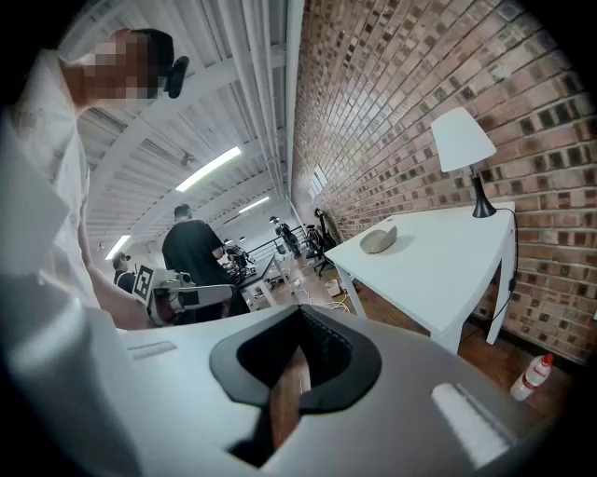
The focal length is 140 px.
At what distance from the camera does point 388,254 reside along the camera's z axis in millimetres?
490

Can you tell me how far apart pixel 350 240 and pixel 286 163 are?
3418 mm

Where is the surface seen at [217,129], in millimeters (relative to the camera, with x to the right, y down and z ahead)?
(-1290, -1660, 1710)

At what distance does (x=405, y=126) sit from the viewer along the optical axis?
49.4 cm

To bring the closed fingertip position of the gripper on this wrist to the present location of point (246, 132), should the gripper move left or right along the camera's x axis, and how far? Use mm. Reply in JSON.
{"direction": "left", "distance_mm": 963}

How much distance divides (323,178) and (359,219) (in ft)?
2.631

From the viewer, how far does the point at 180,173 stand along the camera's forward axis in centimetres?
207.4

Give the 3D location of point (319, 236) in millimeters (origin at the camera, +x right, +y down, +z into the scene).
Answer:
(347, 18, 2557)

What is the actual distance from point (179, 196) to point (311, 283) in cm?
347.5

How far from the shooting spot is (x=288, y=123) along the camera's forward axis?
189.1 cm

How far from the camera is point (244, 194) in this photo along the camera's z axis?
409.4 centimetres

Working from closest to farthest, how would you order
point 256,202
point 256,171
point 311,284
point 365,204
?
point 365,204
point 311,284
point 256,171
point 256,202

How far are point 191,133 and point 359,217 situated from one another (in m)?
2.595

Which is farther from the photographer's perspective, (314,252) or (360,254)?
(314,252)

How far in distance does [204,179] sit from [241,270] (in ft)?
8.310

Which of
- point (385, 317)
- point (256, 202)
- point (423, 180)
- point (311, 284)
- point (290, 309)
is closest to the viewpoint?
point (290, 309)

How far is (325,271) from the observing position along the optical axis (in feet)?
8.568

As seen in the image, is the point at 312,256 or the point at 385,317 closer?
the point at 385,317

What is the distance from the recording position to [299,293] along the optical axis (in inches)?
89.28

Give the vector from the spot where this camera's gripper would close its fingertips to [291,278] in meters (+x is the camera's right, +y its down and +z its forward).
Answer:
(-0.202, 0.948, 3.090)

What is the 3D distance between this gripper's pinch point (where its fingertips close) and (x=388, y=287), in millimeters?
349

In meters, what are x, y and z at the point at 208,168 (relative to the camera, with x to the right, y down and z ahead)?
(-1.383, -1.010, 1.789)

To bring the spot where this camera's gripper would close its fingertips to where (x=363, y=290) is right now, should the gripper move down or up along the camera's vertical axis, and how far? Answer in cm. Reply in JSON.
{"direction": "down", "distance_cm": 56.2}

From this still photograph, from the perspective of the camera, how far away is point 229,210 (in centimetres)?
433.4

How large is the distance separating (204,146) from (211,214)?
2.449m

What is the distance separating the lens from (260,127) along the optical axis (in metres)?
1.820

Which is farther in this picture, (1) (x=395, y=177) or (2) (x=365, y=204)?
(2) (x=365, y=204)
